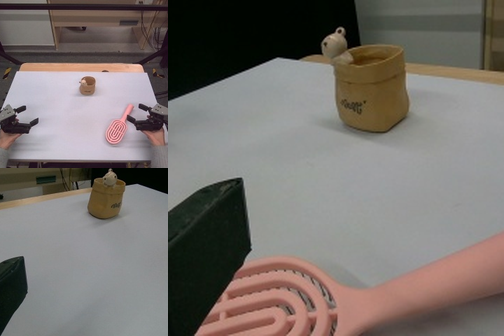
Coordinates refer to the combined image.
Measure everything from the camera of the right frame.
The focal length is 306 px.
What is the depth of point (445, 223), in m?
0.211
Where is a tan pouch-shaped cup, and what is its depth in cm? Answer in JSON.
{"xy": [371, 87], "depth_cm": 30.5}
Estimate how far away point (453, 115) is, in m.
0.341
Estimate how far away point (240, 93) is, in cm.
55.5
